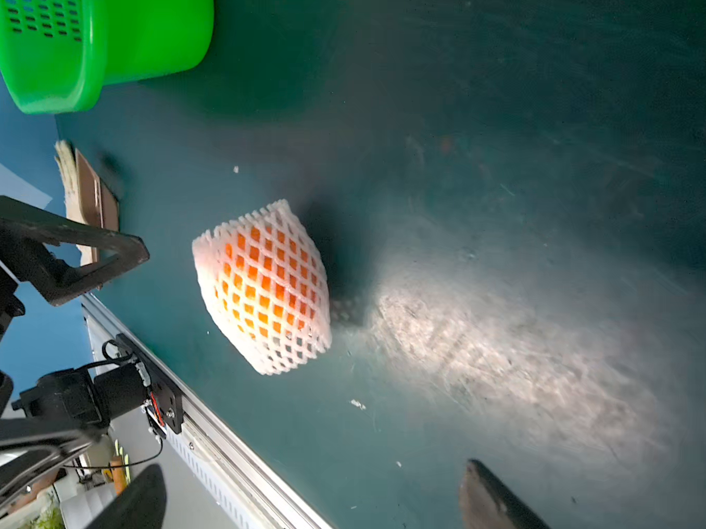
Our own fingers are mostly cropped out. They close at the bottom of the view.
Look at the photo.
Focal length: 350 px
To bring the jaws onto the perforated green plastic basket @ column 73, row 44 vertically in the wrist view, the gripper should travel 13.5 cm up.
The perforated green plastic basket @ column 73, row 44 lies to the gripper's left.
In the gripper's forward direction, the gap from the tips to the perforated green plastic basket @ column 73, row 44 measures 33.2 cm.
